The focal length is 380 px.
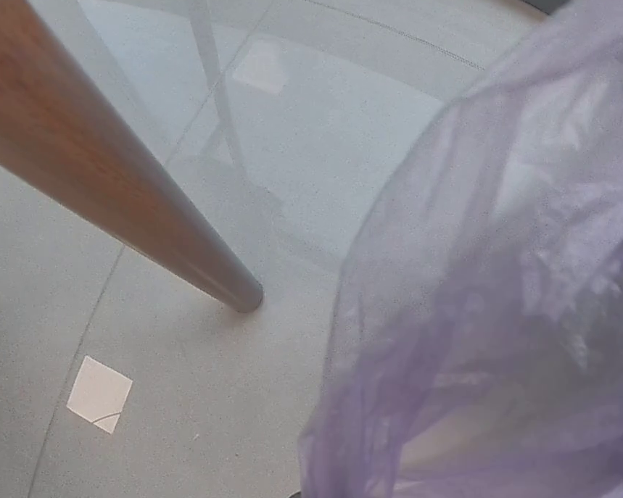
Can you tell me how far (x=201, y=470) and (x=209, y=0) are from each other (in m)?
0.44

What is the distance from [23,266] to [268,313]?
22.5 centimetres

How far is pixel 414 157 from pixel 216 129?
16.8 centimetres

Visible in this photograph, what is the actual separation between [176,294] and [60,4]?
0.39 m

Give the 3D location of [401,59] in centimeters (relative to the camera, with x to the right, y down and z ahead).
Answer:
(8.3, -18.0, 33.6)

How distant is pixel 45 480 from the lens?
0.24m

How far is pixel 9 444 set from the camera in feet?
0.80

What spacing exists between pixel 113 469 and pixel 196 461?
72mm

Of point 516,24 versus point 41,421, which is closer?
point 41,421

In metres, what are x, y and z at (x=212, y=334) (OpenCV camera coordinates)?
(-0.075, 0.063, 0.274)

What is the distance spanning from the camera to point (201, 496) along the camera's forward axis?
243 millimetres

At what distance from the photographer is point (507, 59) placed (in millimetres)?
340

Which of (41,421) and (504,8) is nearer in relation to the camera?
(41,421)

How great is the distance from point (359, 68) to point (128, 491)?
0.41 metres

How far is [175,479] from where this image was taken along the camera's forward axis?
0.24 meters

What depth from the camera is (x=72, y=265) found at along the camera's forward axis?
0.29m

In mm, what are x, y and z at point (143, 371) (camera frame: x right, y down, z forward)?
(-130, 92, 266)

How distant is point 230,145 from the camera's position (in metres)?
0.31

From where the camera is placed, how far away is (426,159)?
1.020 feet

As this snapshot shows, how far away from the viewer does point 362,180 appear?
30.5cm
